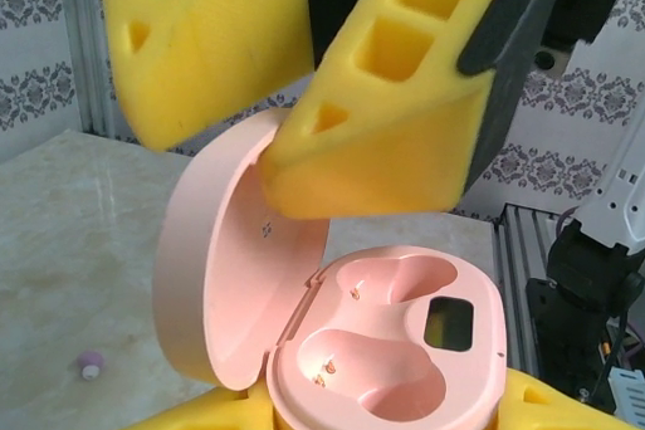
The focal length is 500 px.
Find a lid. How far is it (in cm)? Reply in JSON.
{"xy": [237, 262], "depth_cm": 8.6}
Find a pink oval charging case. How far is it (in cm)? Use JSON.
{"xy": [377, 348], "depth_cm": 8.5}
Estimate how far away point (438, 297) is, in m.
0.10
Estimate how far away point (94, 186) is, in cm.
67.7
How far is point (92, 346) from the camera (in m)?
0.45
